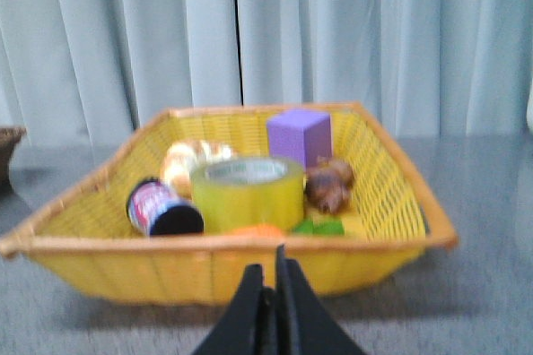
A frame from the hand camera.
Does a forward translation of 50 centimeters carry the gripper's fingertips past the point level with the yellow basket at (94, 232)? Reply YES or NO.
Answer: YES
With the yellow basket at (94, 232) as the goal, is the required motion of the tape to the left or to the right in the image?
Answer: left
